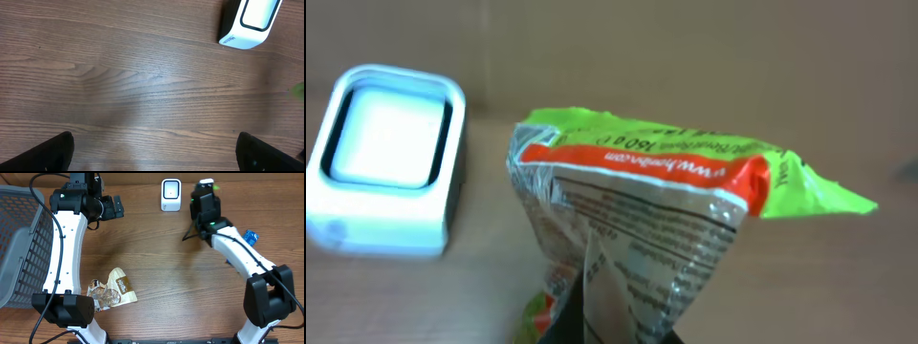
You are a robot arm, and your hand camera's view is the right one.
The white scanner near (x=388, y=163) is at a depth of 0.224 meters.
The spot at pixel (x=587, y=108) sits 0.367 meters from the camera.
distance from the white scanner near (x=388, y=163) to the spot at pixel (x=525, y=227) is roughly 0.125 meters
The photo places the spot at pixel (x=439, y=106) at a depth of 0.245 meters.
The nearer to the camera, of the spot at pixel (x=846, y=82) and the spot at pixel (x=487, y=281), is the spot at pixel (x=487, y=281).
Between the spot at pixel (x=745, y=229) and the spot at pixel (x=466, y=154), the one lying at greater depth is the spot at pixel (x=745, y=229).
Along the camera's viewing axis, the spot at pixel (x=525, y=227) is 0.301 meters out.
